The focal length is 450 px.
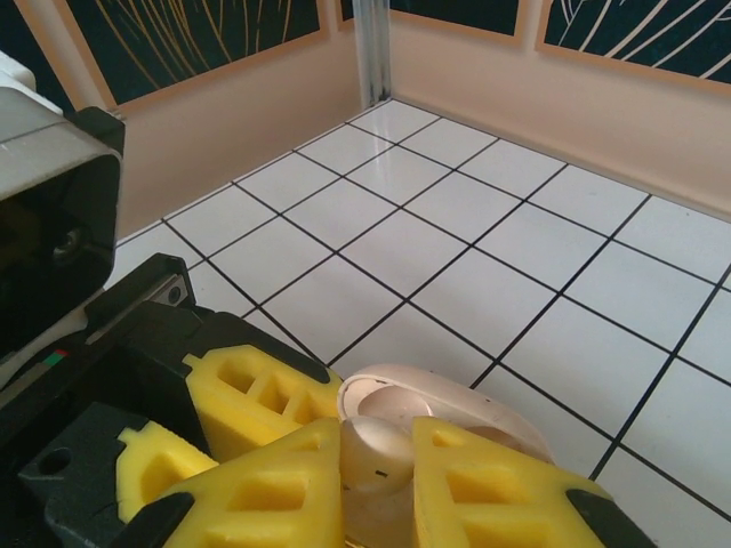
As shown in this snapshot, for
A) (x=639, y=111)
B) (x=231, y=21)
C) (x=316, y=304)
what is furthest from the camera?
(x=231, y=21)

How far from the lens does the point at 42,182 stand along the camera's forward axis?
0.071 meters

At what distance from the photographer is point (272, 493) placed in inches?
2.83

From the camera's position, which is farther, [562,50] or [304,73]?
[304,73]

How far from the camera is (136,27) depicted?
1.630 ft

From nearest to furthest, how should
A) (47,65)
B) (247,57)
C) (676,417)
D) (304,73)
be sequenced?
(676,417) < (47,65) < (247,57) < (304,73)

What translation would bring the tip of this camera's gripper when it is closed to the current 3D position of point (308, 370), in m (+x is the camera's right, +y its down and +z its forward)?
(-0.018, -0.008, 0.036)

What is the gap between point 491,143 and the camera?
606 mm

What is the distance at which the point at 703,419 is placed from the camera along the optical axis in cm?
32.3

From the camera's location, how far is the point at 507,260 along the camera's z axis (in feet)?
1.473

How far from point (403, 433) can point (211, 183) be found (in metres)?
0.622

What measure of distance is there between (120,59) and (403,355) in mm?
452

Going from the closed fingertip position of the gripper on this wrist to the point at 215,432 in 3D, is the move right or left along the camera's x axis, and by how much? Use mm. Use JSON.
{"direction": "left", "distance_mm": 43}

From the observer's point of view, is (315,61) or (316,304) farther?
(315,61)

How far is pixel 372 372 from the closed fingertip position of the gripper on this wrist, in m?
0.018

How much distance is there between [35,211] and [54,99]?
0.519 meters

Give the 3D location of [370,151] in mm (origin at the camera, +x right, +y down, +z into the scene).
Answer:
(7, -174, 614)

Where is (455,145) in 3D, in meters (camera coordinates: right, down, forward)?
(0.121, -0.180, 0.608)

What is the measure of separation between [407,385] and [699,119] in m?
0.537

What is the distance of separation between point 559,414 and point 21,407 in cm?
33.0

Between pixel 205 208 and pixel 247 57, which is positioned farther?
pixel 247 57

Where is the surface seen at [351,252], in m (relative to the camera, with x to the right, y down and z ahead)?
(-0.015, -0.027, 0.475)

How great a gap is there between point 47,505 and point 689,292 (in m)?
0.476

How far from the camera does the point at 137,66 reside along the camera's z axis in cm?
51.5

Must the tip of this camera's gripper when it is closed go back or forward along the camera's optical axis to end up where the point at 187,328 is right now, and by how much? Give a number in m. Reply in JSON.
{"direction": "forward", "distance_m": 0.033}

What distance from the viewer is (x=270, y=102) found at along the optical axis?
0.655 m

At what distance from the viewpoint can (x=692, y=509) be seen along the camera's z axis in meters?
0.283
